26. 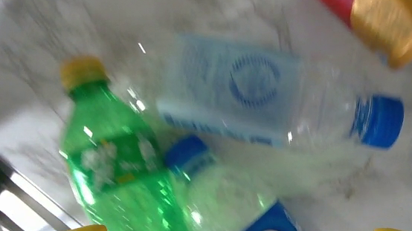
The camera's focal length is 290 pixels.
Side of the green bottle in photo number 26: left.
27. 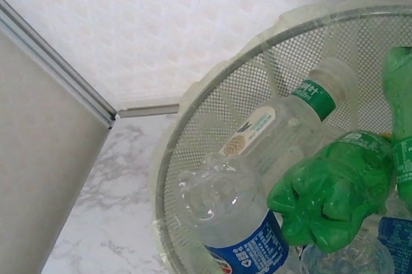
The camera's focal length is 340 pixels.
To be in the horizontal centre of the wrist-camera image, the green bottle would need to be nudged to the left.
